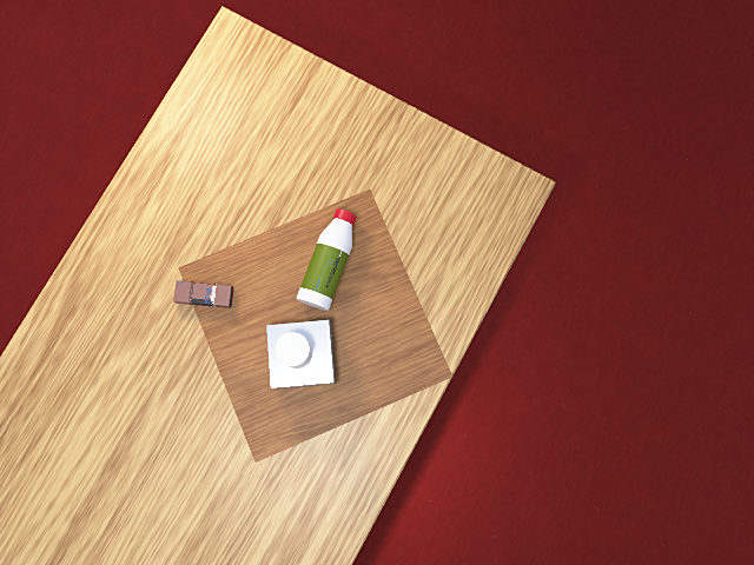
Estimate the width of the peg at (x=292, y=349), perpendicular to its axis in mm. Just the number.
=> 40
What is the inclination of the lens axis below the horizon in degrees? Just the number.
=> 81
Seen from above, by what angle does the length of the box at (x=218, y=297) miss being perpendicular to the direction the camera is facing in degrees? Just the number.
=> 5
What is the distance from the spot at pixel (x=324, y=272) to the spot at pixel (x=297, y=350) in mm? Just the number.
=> 132
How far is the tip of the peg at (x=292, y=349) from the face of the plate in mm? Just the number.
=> 61
